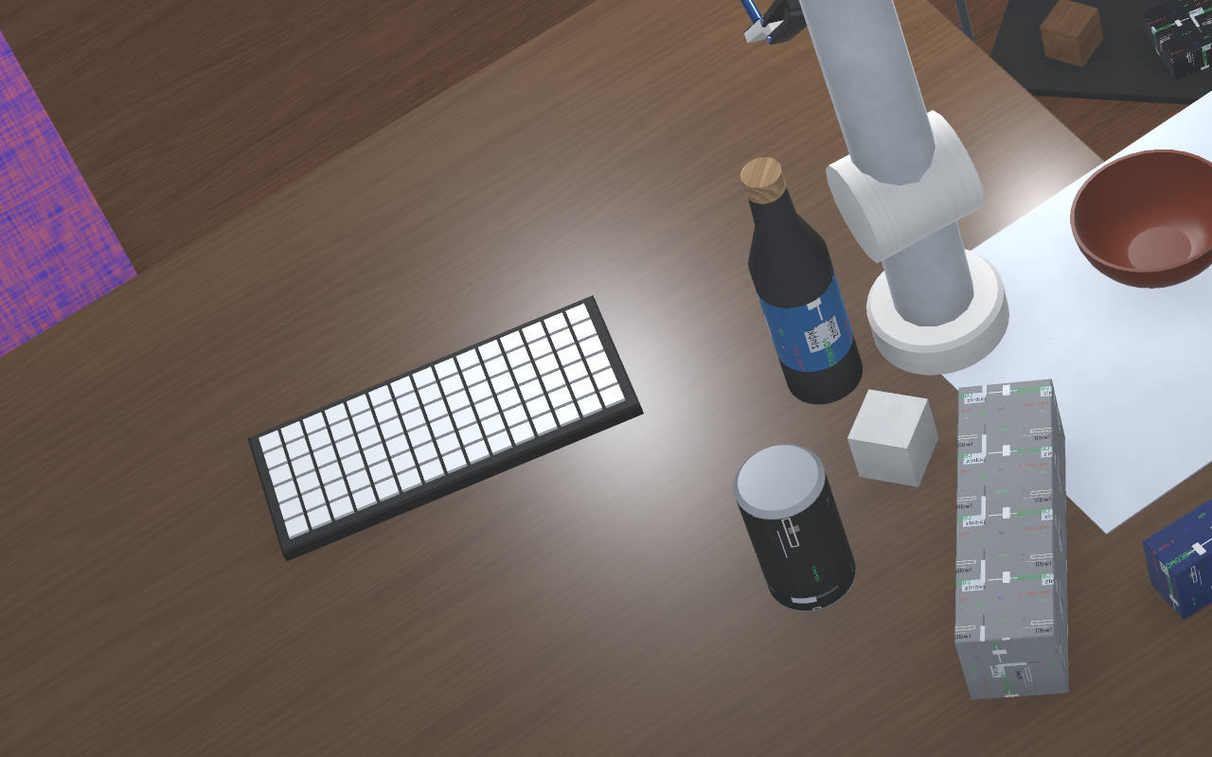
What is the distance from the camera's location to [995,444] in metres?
2.180

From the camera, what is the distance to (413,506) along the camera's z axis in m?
2.373

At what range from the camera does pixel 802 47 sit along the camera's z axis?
2.594 meters

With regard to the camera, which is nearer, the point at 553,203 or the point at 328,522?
the point at 328,522

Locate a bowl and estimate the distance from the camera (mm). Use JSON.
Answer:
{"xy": [1147, 218], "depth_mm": 2366}

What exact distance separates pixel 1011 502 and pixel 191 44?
213.5 cm

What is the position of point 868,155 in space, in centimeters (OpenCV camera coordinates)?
(18.8, -16.0, 218.4)

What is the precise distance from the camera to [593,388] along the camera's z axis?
238.7 cm

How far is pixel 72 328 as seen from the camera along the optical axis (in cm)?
260.4

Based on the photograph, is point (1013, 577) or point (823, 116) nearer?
point (1013, 577)

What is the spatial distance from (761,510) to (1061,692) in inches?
9.56

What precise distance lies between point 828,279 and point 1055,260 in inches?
8.55

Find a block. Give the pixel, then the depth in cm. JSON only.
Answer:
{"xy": [893, 437], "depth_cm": 224.1}

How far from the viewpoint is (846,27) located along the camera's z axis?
2101 millimetres

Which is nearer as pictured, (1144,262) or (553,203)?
(1144,262)

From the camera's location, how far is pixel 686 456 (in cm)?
234.1

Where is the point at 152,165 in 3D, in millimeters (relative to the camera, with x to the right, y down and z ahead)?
(-580, -273, 3904)

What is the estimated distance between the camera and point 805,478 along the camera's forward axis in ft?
7.025

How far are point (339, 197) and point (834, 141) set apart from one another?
433 mm
